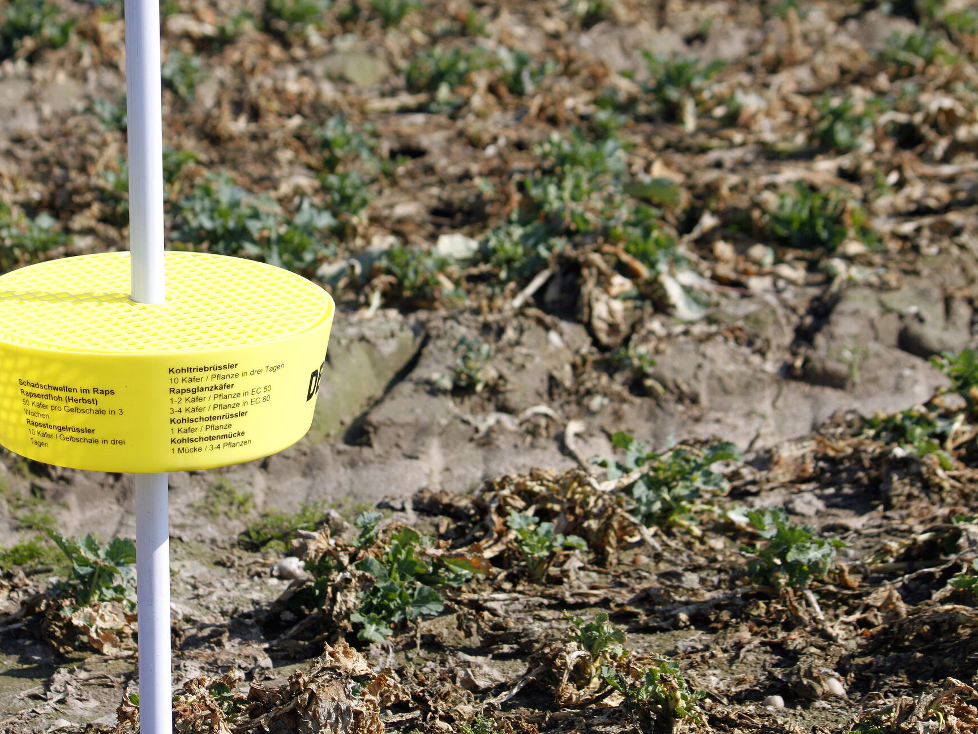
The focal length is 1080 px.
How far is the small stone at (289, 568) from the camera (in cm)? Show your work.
Edge pixels: (271, 574), (307, 573)
Actual size ≈ 12.5 cm
Size in pixels = √((307 − 271)² + (574 − 573)²) = 36 px
Distance = focal length × actual size ÷ size in pixels = 1080 × 12.5 ÷ 36 = 375.0 cm
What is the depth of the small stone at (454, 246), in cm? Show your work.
Edge pixels: (436, 242), (477, 250)
Actual size ≈ 21.7 cm
Size in pixels = √((477 − 436)² + (250 − 242)²) = 42 px
Distance = focal length × actual size ÷ size in pixels = 1080 × 21.7 ÷ 42 = 558.0 cm
